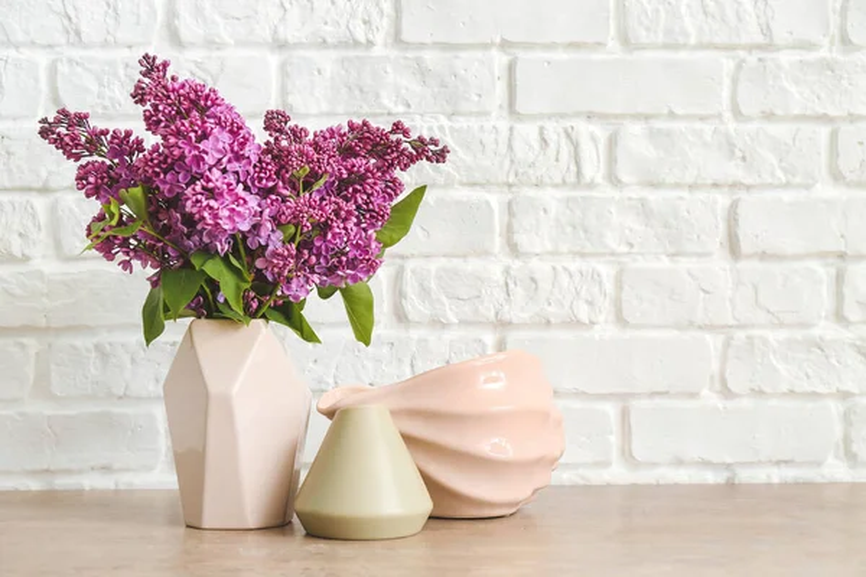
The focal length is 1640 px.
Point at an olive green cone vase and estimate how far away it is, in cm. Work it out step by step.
Pixel: (362, 481)
Opposite edges: (361, 540), (365, 406)
Apparent size = sqrt((365 - 361)**2 + (540 - 406)**2) = 134 px
Physical size ~ 11.7 cm
Distance from the camera = focal length * physical size / apparent size = 1640 * 11.7 / 134 = 143.2 cm
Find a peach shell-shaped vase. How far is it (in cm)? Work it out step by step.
Pixel: (474, 432)
Opposite edges: (329, 391), (560, 455)
Apparent size = sqrt((560 - 329)**2 + (455 - 391)**2) = 240 px
Physical size ~ 22.4 cm
Distance from the camera = focal length * physical size / apparent size = 1640 * 22.4 / 240 = 153.1 cm
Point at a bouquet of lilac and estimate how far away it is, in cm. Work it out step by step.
Pixel: (241, 205)
Opposite edges: (39, 133), (403, 234)
Apparent size = sqrt((403 - 39)**2 + (234 - 133)**2) = 378 px
Physical size ~ 33.8 cm
Distance from the camera = focal length * physical size / apparent size = 1640 * 33.8 / 378 = 146.6 cm
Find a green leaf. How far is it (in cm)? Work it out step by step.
Pixel: (401, 218)
Opposite edges: (383, 247), (423, 186)
Apparent size = sqrt((423 - 383)**2 + (247 - 186)**2) = 73 px
Physical size ~ 6.9 cm
Distance from the camera = focal length * physical size / apparent size = 1640 * 6.9 / 73 = 155.0 cm
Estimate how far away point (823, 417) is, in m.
1.831
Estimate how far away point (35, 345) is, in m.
1.790
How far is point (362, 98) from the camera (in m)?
1.828
